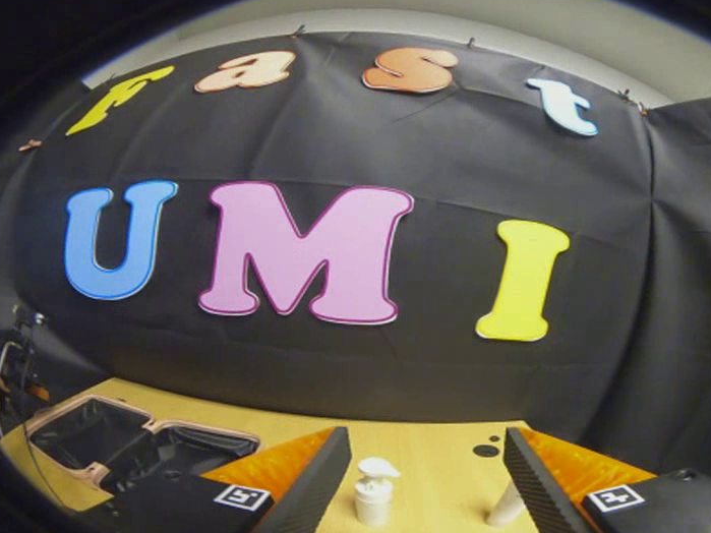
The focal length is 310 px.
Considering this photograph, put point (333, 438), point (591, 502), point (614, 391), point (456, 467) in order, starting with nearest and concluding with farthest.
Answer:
point (591, 502) → point (333, 438) → point (456, 467) → point (614, 391)

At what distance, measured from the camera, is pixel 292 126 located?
20.46 inches

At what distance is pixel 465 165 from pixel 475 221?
126mm

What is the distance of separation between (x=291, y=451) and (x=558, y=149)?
716mm

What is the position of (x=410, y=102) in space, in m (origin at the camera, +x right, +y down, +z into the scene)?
(0.078, -0.382, 0.512)

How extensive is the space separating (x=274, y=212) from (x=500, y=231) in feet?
1.339

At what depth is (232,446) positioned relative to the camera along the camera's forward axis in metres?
0.413

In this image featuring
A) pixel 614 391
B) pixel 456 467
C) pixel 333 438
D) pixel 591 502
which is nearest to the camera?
pixel 591 502

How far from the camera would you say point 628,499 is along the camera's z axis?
2.9cm

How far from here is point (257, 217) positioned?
1.724 ft

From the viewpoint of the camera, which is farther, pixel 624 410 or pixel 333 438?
pixel 624 410

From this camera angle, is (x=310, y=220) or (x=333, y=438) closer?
(x=333, y=438)

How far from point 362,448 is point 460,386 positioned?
0.816ft

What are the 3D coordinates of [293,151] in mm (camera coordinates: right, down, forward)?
(-127, -250, 523)

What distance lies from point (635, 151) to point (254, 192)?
3.015 feet

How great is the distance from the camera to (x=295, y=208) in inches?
20.69

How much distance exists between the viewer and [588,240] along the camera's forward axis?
1.691ft

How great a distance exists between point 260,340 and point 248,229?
0.235 metres

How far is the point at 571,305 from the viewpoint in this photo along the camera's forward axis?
528 millimetres

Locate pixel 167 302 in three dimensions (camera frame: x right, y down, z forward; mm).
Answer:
(-417, 54, 558)

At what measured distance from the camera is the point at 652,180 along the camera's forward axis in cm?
48.7

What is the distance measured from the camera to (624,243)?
510 millimetres
